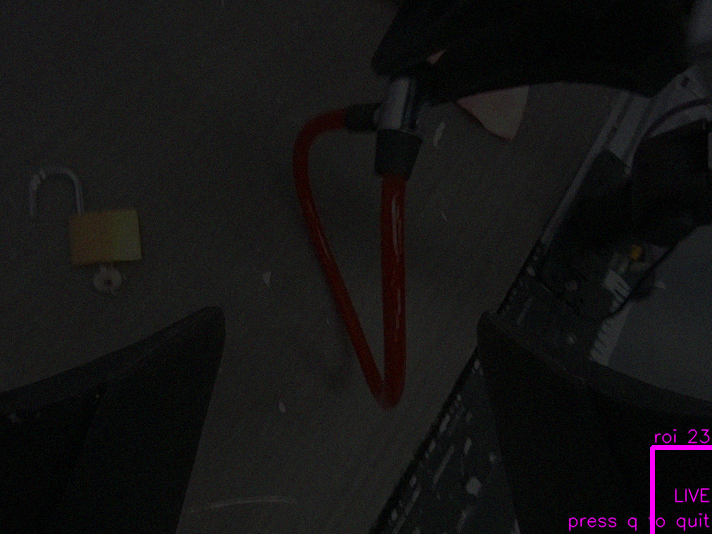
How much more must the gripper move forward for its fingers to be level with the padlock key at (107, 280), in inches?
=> Estimated 4.6in.
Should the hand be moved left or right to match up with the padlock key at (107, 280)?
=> Left, that's it.
